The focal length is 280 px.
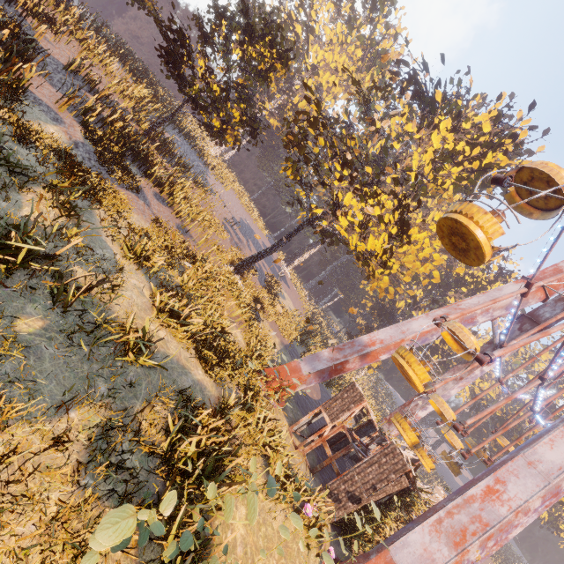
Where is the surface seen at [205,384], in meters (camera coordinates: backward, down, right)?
(-9.54, 3.47, -2.58)

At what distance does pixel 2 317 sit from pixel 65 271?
5.80 feet

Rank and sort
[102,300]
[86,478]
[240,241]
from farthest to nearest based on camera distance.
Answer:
[240,241], [102,300], [86,478]

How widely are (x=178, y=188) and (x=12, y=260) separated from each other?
15.2 meters

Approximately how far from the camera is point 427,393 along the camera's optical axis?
14.5 meters

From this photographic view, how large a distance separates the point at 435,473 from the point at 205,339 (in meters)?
68.7

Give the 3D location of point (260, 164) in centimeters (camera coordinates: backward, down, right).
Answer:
(-6806, -2839, -521)

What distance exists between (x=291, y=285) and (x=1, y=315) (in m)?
39.2

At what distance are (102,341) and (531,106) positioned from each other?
20.3 m

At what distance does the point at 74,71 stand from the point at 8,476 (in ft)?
72.0

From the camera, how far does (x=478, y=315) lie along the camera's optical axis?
15516 millimetres

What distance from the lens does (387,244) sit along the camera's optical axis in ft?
48.8

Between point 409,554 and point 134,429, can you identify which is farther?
point 409,554

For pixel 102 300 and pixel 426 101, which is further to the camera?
pixel 426 101

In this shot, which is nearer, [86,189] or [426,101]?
[86,189]

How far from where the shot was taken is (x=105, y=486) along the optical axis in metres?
4.92

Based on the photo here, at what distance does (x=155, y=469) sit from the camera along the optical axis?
598cm

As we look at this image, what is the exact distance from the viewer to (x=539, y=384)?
44.2ft

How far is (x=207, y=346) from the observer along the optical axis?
10664mm

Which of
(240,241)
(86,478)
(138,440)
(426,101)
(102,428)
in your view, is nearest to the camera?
(86,478)

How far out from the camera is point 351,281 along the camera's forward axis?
2687 inches

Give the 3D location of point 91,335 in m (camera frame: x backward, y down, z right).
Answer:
(-6.66, 1.26, -4.50)

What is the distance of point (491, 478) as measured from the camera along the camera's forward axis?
10.0 meters
